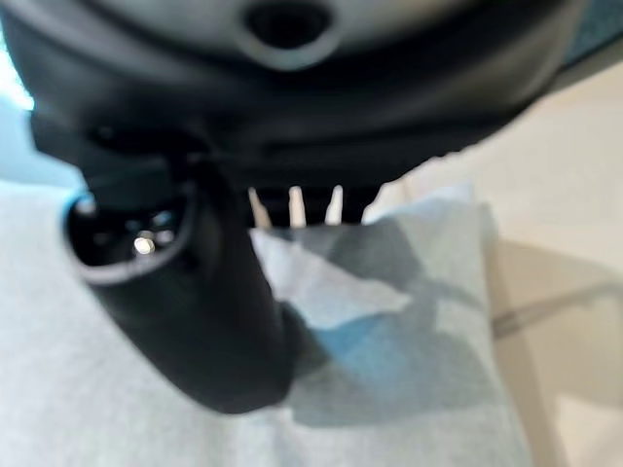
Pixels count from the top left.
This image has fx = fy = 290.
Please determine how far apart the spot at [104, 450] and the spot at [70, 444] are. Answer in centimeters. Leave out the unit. 1.3
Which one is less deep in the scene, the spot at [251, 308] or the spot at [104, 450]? spot at [251, 308]
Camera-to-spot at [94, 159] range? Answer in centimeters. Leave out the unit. 5.0
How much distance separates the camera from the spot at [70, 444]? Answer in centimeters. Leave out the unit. 9.5
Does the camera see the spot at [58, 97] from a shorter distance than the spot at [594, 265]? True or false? True.
